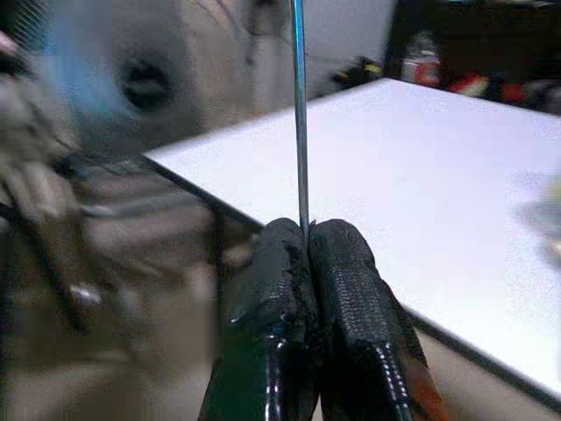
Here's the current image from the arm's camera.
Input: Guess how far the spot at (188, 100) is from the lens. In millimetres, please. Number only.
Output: 796
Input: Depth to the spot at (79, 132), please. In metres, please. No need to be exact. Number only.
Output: 0.79
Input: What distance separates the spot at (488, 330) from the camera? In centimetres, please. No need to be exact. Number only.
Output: 26
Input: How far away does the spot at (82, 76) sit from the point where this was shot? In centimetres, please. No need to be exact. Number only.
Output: 71
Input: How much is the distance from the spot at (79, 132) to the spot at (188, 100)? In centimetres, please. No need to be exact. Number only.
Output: 25
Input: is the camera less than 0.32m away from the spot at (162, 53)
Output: no
